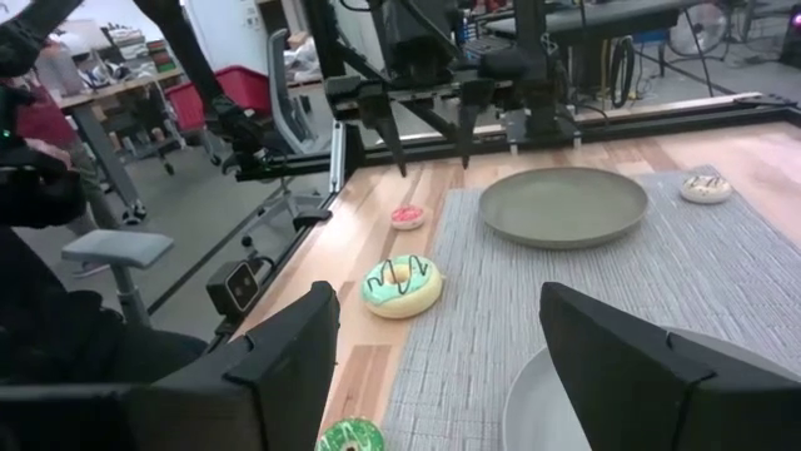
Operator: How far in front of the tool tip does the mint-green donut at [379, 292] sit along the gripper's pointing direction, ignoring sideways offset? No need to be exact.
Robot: 26 cm
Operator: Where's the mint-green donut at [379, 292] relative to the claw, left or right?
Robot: left
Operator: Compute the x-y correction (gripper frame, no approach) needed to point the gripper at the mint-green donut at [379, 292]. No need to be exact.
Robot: 3 cm to the left, 14 cm down
